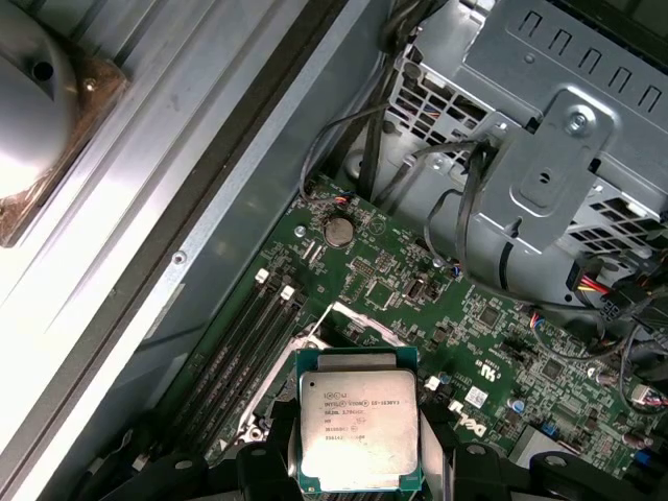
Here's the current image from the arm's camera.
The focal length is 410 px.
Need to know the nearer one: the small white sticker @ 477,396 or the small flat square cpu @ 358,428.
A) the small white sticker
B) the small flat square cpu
B
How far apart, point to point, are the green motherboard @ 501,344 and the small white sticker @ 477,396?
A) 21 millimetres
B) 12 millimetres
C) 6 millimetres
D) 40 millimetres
D
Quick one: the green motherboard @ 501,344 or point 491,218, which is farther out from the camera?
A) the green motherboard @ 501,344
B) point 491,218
A
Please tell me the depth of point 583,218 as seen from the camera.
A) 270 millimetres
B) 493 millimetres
A
